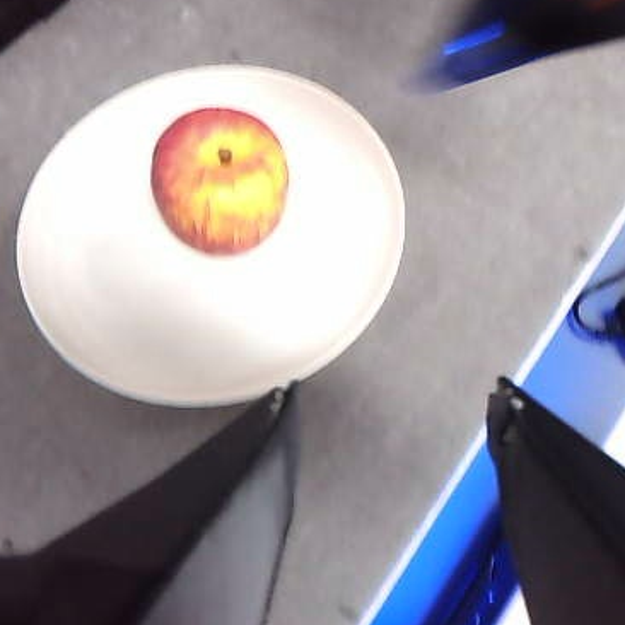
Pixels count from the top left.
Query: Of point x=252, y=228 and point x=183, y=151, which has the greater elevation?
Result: point x=183, y=151
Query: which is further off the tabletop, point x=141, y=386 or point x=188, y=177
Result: point x=188, y=177
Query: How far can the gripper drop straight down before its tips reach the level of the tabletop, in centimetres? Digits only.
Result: 26.3
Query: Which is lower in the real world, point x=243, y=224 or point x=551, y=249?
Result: point x=551, y=249
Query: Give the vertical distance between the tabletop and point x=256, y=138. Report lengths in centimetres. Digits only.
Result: 5.2
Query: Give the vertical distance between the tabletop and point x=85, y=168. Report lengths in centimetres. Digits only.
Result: 1.8
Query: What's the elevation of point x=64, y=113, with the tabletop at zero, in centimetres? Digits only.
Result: 0.0
